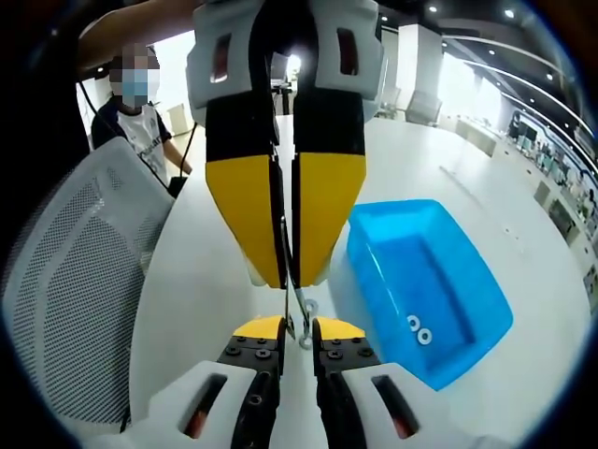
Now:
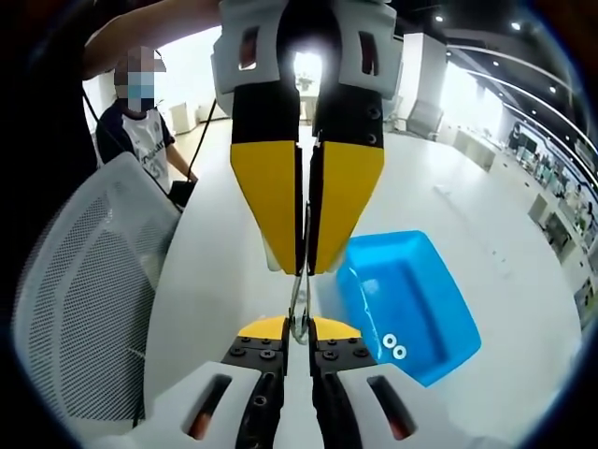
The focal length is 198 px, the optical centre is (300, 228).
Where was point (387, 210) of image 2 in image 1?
[395, 188]
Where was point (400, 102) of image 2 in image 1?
[398, 93]
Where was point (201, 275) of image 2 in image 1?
[195, 259]
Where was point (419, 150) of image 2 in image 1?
[421, 134]
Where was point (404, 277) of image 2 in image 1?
[421, 253]
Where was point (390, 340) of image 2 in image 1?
[413, 323]
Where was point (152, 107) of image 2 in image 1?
[146, 103]
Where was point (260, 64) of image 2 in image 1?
moved
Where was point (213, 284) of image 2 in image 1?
[208, 268]
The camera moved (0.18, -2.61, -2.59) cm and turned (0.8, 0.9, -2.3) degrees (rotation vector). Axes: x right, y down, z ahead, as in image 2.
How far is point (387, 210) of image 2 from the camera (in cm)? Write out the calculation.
Same point in image 1: (395, 188)
Lens distortion: too large to triangulate
Estimated depth: about 33.1 cm
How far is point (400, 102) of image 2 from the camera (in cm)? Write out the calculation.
Same point in image 1: (398, 93)
Lens distortion: too large to triangulate
Estimated depth: about 270.8 cm
